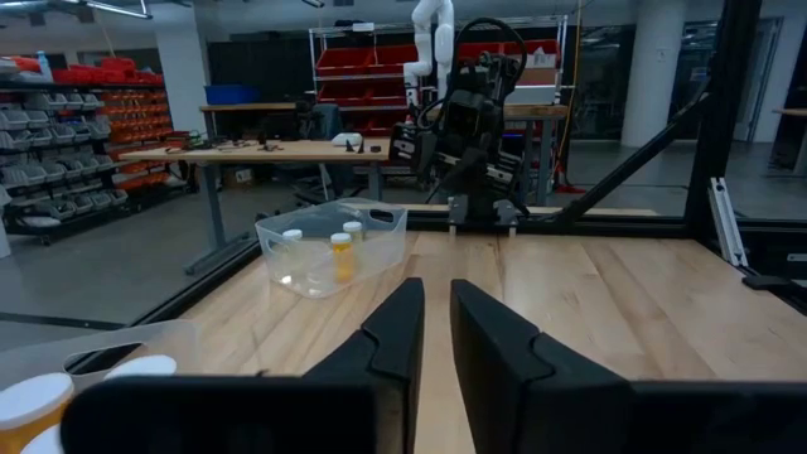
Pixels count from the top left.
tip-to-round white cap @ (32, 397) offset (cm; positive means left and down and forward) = (25, 13, 11)
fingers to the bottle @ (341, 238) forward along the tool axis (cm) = 42
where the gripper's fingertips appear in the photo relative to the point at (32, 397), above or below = above
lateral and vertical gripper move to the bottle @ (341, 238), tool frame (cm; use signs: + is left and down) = (10, 14)
